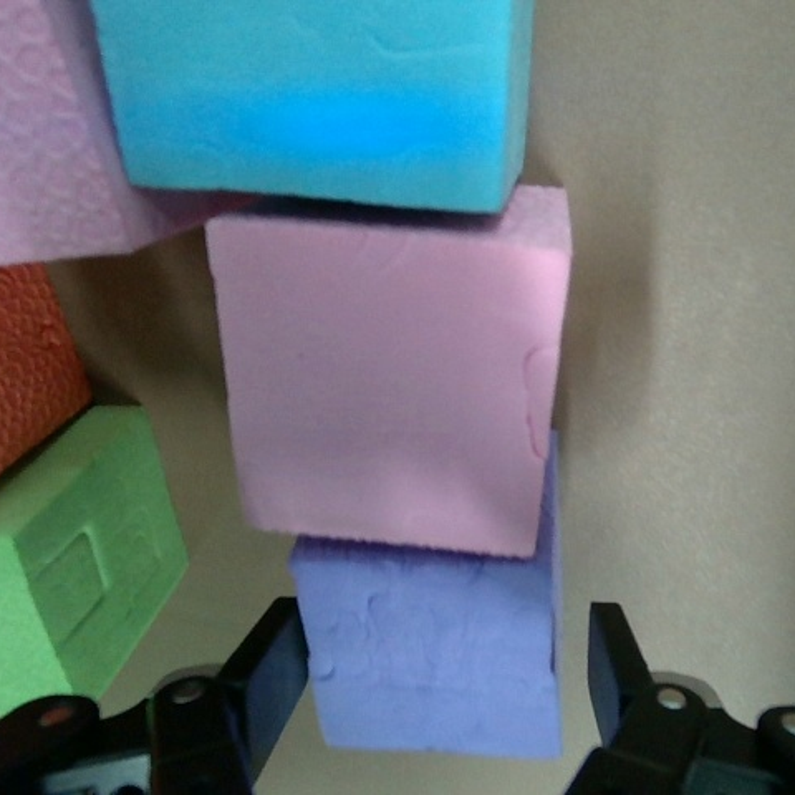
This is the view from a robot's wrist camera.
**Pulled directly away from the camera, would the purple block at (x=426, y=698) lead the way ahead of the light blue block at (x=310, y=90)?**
Yes.

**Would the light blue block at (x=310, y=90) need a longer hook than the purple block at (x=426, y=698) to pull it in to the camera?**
No.

